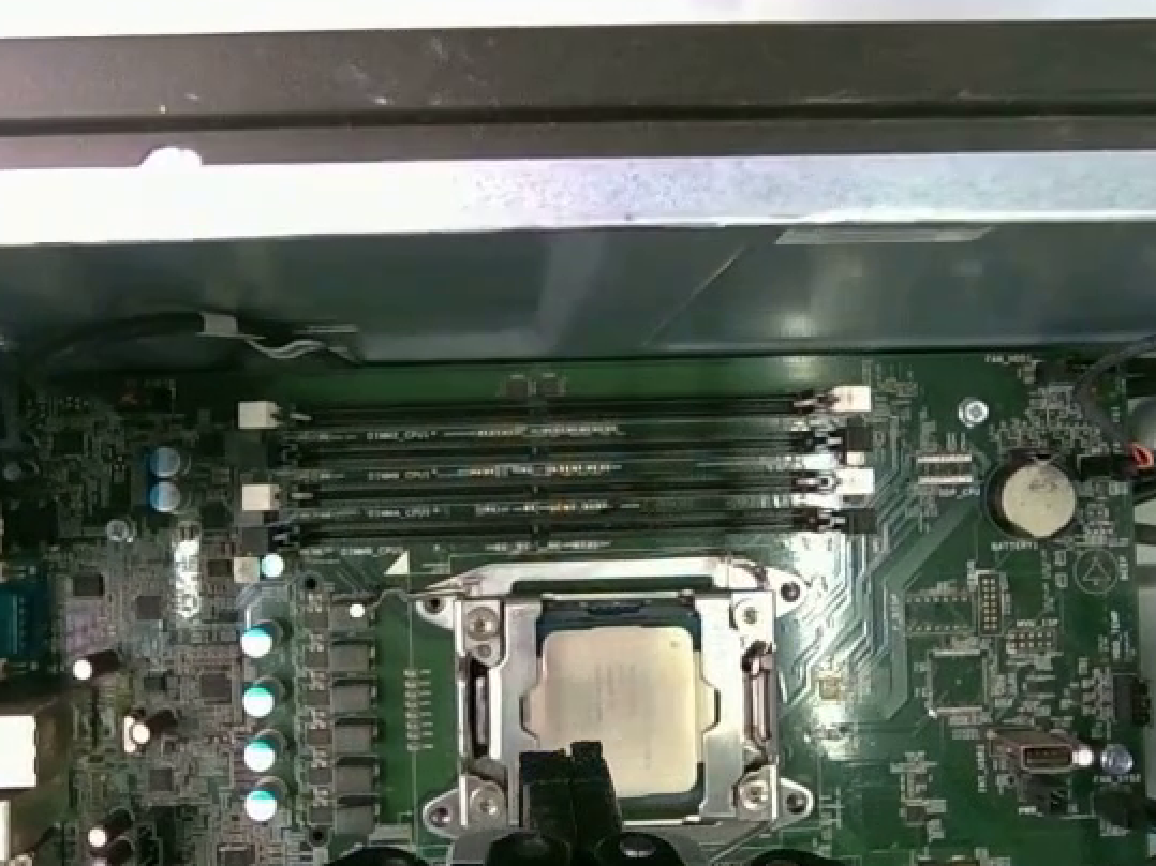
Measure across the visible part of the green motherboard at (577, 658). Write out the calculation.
Physical size ≈ 29.0 cm
Endpoints: (48, 658), (1135, 658)
Apparent size = 1135 - 48 = 1087 px
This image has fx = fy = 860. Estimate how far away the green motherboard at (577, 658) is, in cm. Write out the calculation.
Distance from the camera = focal length × physical size / apparent size = 860 × 29.0 / 1087 = 22.9 cm
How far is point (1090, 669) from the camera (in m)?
0.227
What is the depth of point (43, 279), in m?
0.140
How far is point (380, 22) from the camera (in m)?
0.076
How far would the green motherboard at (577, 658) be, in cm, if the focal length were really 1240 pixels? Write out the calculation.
Distance from the camera = focal length × physical size / apparent size = 1240 × 29.0 / 1087 = 33.1 cm
